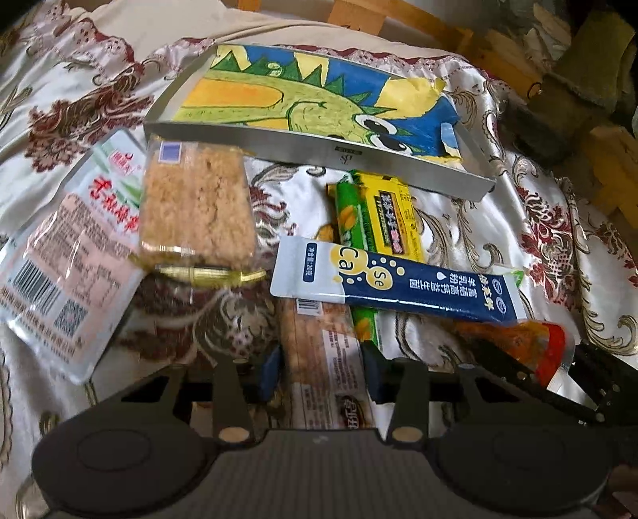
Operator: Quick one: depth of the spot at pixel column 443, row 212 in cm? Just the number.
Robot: 27.6
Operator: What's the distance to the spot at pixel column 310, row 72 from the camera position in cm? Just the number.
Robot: 35.8
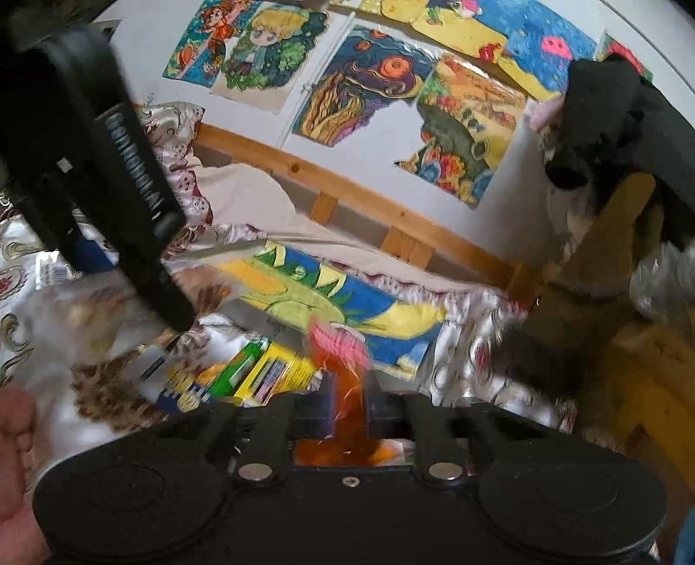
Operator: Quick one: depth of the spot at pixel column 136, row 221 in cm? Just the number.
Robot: 8.4
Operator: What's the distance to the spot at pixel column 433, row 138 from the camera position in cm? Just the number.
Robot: 73.1
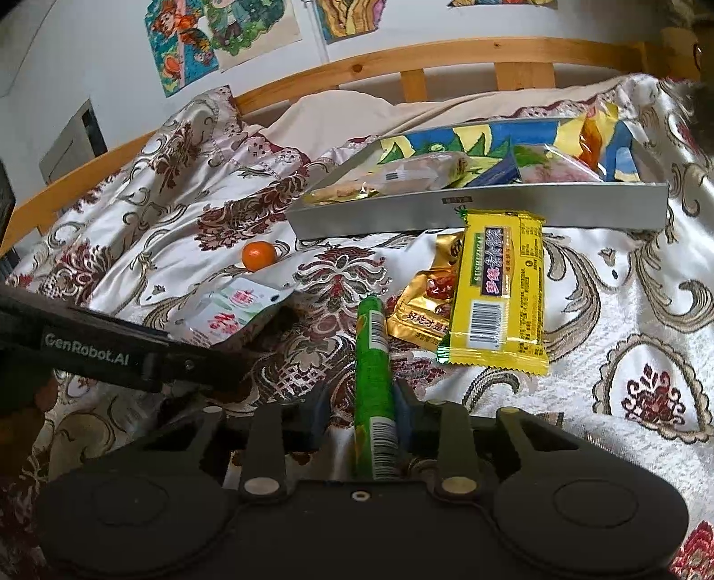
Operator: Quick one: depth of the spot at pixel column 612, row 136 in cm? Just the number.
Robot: 27.4
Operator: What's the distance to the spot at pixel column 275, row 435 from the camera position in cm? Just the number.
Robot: 7.3
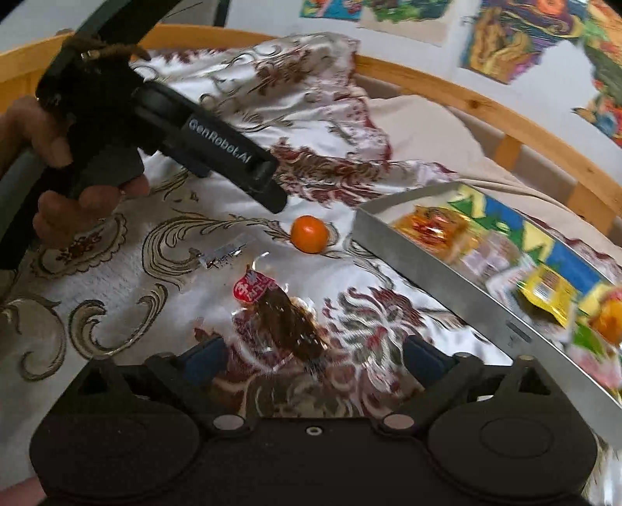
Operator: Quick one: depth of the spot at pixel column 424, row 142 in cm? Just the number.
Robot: 48.1
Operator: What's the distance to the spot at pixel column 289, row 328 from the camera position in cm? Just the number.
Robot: 17.9
